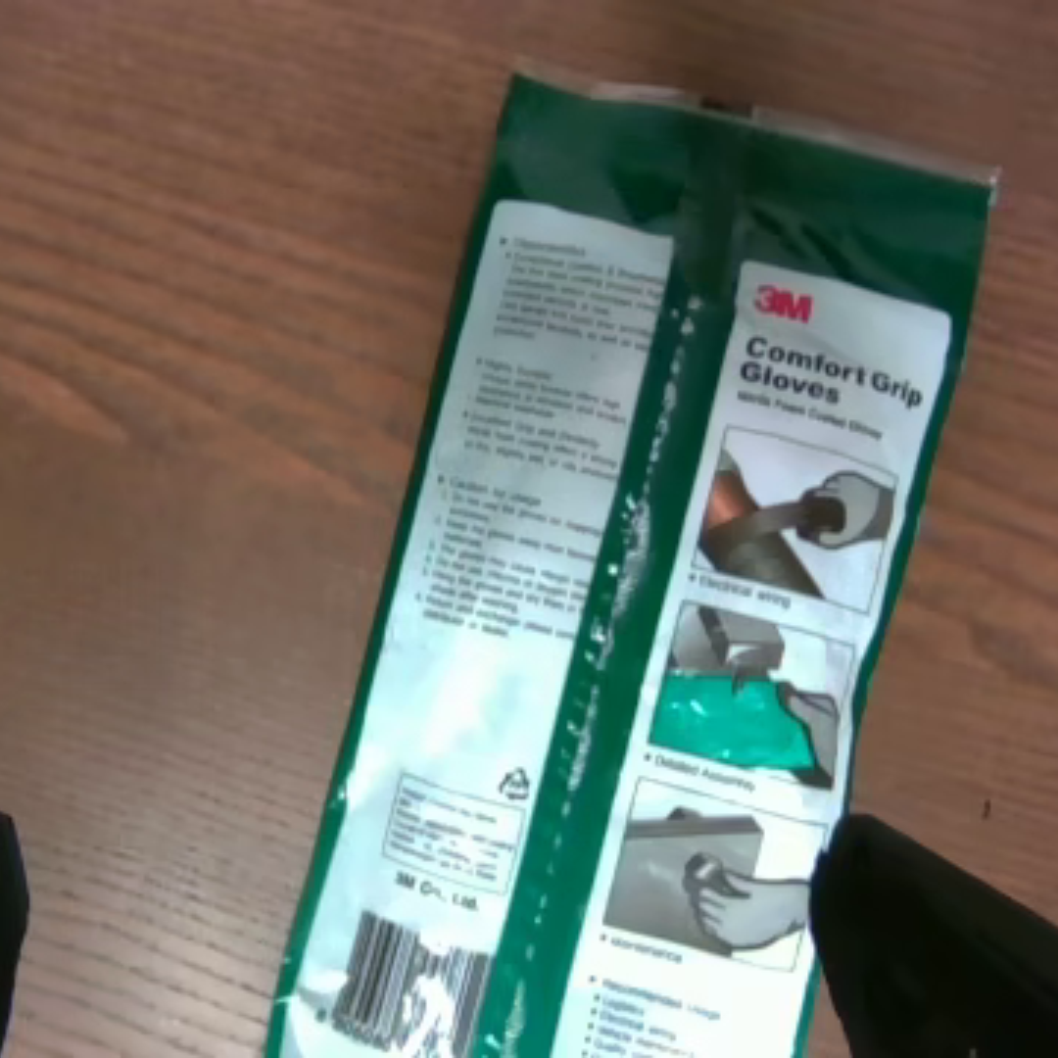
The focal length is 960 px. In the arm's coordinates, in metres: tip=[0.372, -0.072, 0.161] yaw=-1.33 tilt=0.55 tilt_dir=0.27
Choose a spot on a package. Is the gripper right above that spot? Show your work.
Package: at (718, 283)
Where the gripper would land: (418, 715)
Gap right in the picture ≈ 0.079 m
Gap up in the picture ≈ 0.117 m
Picture right, in the arm's axes = (cos(yaw), sin(yaw)) = (cos(-1.33), sin(-1.33)) = (0.238, -0.971)
Picture up, in the arm's axes = (-sin(yaw), cos(yaw)) = (0.971, 0.238)
Move = gap right · picture right + gap up · picture up = 0.079 · (0.238, -0.971) + 0.117 · (0.971, 0.238) = (0.132, -0.049) m
Goal = tip + move = (0.372, -0.072) + (0.132, -0.049) = (0.504, -0.121) m
Length of the move = √(0.132² + (-0.049)²) = 0.141 m
Lined up (within 0.02 m)? 0.141 ≥ 0.02, so no
